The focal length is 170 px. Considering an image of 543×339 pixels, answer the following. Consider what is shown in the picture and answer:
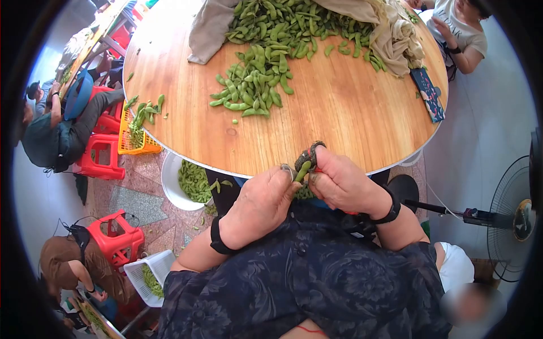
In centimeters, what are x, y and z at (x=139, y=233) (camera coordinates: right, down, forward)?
(-111.6, 49.9, 100.0)

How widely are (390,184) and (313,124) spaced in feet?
3.414

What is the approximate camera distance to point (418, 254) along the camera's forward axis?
0.629ft

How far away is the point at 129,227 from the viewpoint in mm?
928

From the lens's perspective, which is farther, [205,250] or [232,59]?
[232,59]

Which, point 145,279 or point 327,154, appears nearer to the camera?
point 327,154

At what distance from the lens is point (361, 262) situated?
196 millimetres

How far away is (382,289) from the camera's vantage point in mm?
150

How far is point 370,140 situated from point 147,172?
4.614 ft

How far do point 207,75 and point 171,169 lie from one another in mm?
611

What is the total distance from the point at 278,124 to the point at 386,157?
22.0 centimetres

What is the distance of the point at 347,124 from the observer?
297 mm

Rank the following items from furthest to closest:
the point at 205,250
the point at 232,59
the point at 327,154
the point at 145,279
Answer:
1. the point at 145,279
2. the point at 232,59
3. the point at 205,250
4. the point at 327,154

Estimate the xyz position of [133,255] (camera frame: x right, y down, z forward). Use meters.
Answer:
(-1.138, 0.658, 0.878)

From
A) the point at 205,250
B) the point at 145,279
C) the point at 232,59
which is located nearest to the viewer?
the point at 205,250

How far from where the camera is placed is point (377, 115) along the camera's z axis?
297mm

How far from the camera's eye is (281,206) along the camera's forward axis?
23.1cm

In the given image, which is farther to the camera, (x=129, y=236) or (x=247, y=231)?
(x=129, y=236)

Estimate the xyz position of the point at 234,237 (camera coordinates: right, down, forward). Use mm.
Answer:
(-62, 93, 224)

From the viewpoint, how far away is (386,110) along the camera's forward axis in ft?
0.973

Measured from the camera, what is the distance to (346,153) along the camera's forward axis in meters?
0.294

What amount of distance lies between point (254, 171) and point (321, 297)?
0.219 meters

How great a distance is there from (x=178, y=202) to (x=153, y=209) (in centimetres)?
65.0
